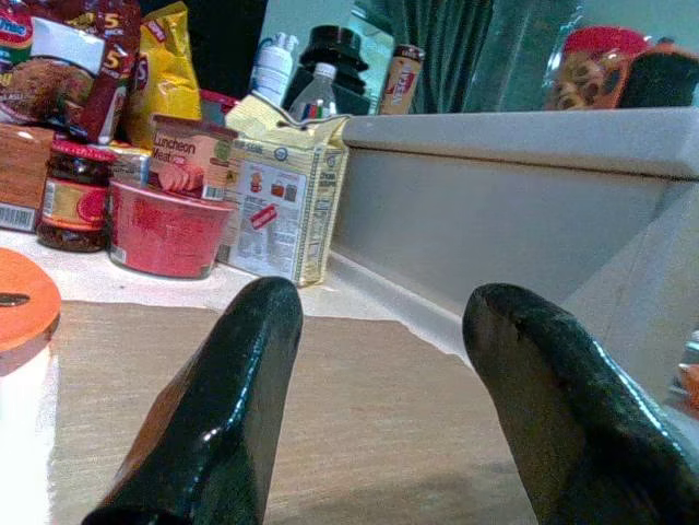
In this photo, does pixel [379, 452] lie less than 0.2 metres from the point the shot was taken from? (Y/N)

N

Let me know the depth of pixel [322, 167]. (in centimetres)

51.4 centimetres

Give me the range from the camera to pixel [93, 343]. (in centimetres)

27.1 centimetres

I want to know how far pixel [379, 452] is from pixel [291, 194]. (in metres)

0.336 metres

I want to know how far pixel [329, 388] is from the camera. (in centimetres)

29.5 centimetres

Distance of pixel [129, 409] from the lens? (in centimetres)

21.6 centimetres

